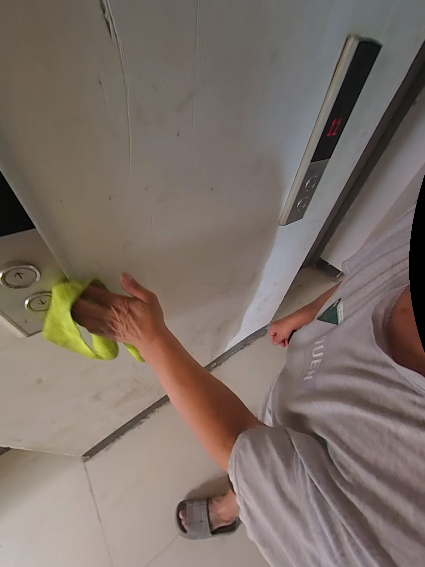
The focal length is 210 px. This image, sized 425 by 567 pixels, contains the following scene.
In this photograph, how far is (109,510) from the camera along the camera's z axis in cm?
90.3

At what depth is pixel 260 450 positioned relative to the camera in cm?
24.5

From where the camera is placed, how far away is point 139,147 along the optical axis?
0.950ft

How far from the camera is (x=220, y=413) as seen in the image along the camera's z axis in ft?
1.040

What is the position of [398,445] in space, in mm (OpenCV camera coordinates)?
(126, 110, 143)

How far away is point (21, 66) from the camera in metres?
0.194

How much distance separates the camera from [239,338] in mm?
1291

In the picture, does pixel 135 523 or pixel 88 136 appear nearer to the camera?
pixel 88 136

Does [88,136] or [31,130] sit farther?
[88,136]

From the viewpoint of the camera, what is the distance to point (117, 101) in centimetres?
24.6

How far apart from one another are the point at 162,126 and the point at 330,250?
77.46 inches

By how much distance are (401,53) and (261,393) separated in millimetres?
1428

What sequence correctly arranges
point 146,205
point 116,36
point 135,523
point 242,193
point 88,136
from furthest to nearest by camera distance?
point 135,523
point 242,193
point 146,205
point 88,136
point 116,36

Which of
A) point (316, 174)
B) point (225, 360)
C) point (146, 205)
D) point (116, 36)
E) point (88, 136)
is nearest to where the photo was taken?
point (116, 36)

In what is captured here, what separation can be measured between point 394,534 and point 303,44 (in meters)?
0.596

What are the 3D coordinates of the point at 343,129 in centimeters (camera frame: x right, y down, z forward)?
(32.8, -38.6, 52.7)

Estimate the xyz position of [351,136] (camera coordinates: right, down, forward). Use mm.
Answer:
(397, -423, 602)

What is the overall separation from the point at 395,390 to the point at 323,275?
1.972 m

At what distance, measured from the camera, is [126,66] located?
23.1 centimetres

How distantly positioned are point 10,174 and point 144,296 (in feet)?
0.713

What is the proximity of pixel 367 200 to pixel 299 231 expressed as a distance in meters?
1.225

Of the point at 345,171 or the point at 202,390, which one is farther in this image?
the point at 345,171

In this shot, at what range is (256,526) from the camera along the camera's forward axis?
225mm
